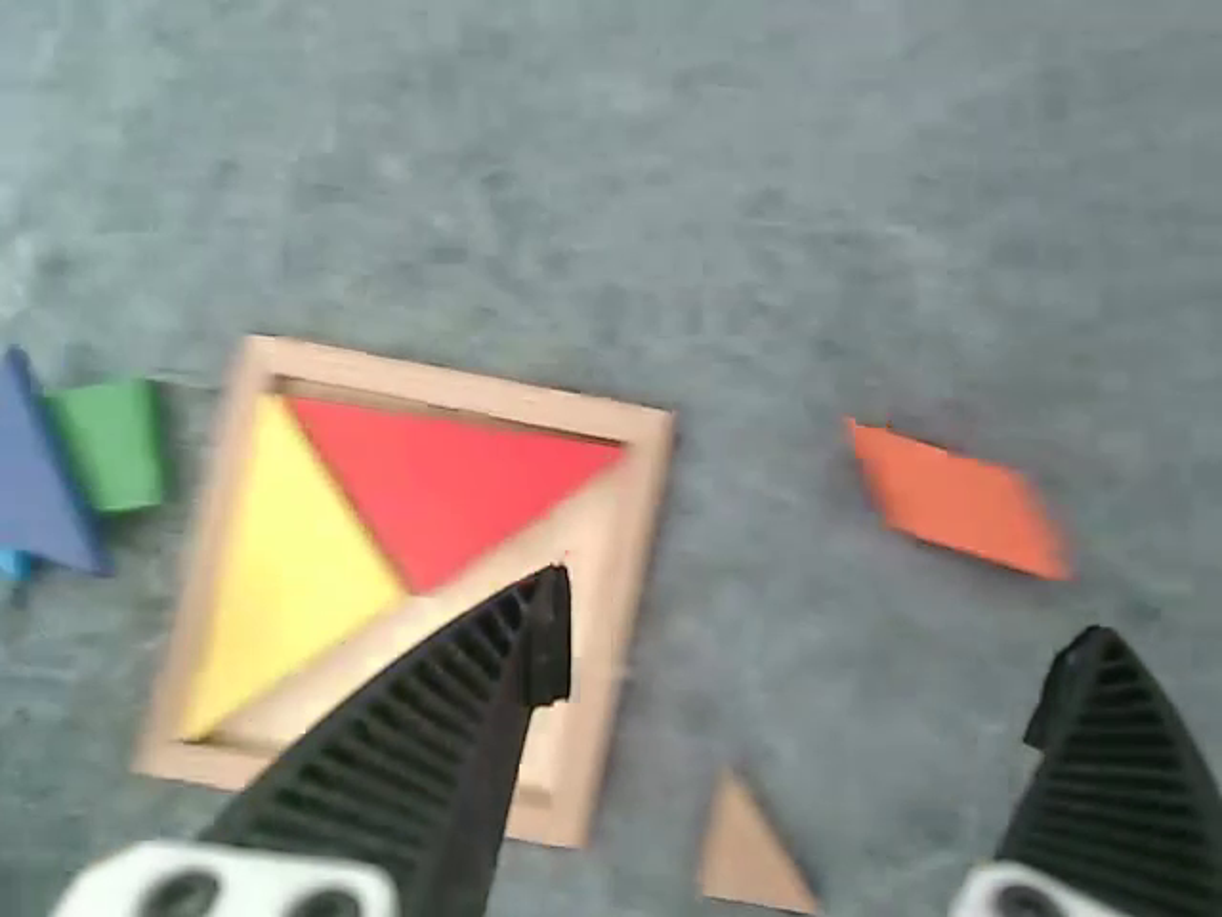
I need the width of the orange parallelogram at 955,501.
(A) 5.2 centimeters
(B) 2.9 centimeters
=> B
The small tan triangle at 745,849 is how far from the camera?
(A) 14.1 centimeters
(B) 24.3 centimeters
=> B
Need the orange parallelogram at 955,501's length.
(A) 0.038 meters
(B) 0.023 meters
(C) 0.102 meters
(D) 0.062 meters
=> D
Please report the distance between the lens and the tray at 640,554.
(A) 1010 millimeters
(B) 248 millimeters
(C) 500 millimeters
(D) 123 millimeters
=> B
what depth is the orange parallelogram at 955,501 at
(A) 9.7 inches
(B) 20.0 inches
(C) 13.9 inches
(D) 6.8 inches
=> A
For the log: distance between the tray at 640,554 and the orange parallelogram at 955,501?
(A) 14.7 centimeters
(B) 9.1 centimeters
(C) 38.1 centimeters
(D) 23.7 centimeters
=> B
